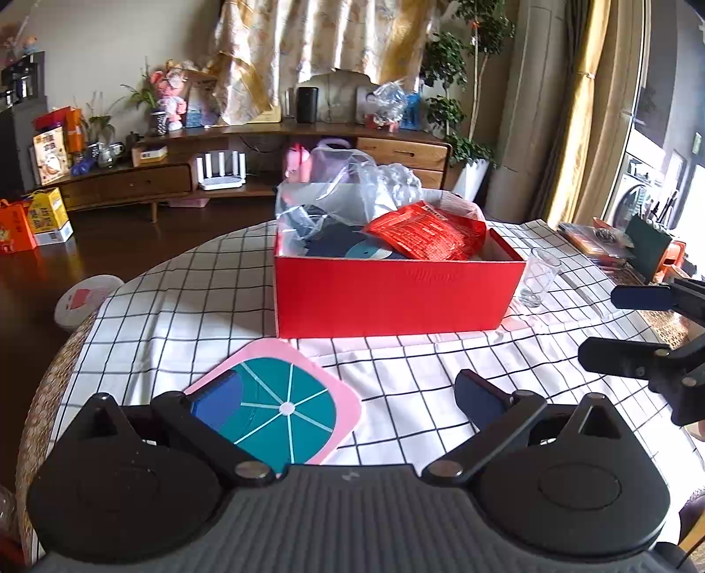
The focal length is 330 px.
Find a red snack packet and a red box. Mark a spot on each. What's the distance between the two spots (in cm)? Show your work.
Red snack packet: at (429, 235), depth: about 39.3 cm
Red box: at (396, 295), depth: about 33.7 cm
Offset across the image: about 8.9 cm
Depth offset = 39.3 - 33.7 = 5.6 cm
Total distance = sqrt(offset across the image^2 + depth offset^2) = sqrt(8.9^2 + 5.6^2) = 10.5 cm
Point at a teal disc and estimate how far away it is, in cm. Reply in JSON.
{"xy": [282, 410], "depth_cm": 28.7}
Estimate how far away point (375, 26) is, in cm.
132.7
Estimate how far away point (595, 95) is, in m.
1.199
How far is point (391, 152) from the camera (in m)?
1.575
